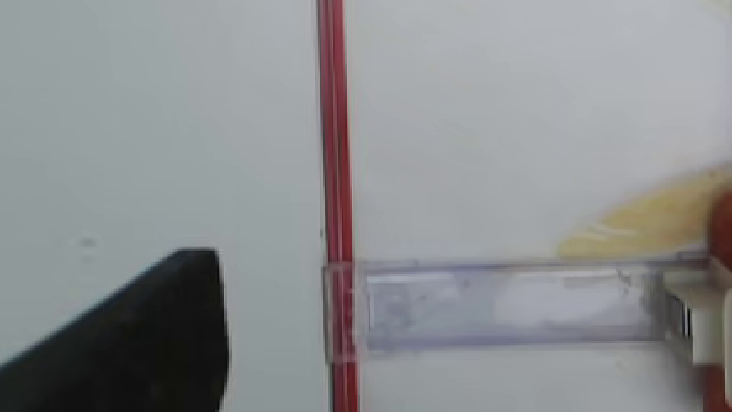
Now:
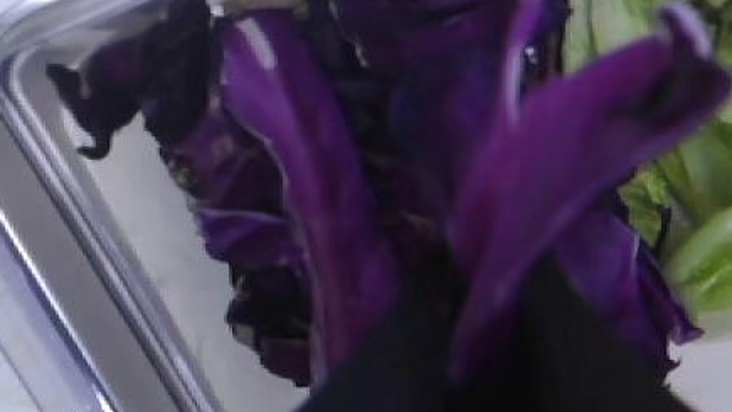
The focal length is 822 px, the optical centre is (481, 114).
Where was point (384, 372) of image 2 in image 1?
on the gripper
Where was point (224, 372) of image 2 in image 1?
out of view
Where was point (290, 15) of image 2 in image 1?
out of view
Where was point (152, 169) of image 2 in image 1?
out of view
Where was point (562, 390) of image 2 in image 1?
on the gripper
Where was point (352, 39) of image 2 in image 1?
out of view
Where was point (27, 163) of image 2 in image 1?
out of view
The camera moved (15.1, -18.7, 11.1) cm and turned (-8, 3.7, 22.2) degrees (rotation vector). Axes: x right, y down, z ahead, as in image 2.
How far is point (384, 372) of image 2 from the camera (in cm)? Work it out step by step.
In image 1: it moves with the camera, so can't triangulate
Depth by eye ≈ 8.2 cm
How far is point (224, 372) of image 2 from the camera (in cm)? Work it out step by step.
In image 1: out of view, so can't triangulate
Depth by eye ≈ 20.6 cm
